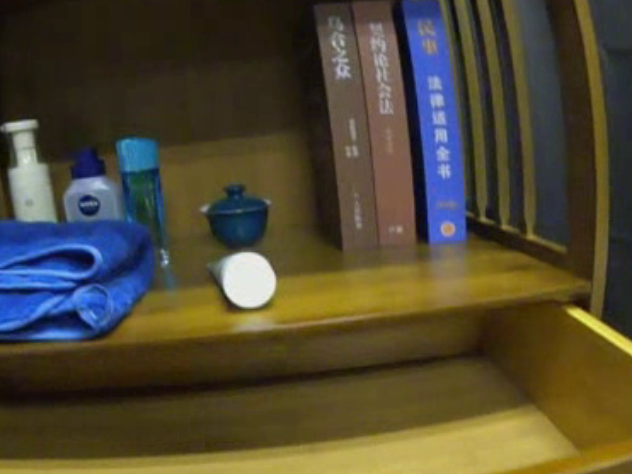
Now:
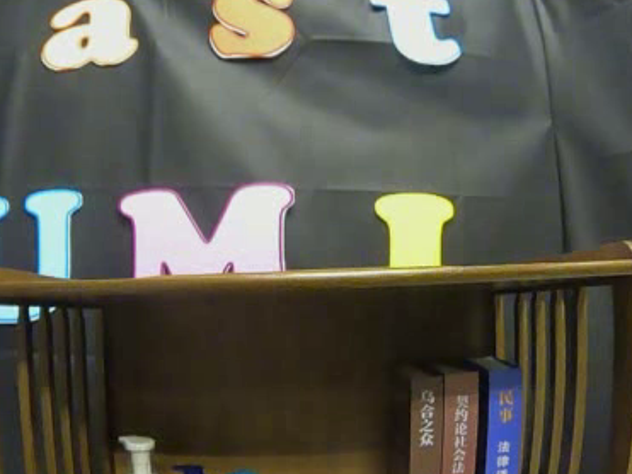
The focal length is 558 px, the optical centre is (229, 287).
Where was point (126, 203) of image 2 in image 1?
out of view
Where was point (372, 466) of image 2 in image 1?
[293, 148]
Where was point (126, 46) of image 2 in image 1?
out of view
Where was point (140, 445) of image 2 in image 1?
[21, 126]
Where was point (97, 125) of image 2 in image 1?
out of view
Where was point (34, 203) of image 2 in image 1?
out of view
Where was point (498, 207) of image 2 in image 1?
out of view
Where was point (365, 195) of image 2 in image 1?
out of view
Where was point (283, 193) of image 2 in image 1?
out of view
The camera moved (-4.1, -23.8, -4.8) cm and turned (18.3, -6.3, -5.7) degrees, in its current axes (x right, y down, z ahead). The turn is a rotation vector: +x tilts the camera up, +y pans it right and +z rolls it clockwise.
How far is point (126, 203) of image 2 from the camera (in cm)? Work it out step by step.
In image 1: out of view, so can't triangulate
Depth ~ 113.8 cm
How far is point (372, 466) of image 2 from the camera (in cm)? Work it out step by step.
In image 1: (293, 148)
Lens distortion: too large to triangulate
Depth ~ 72.6 cm
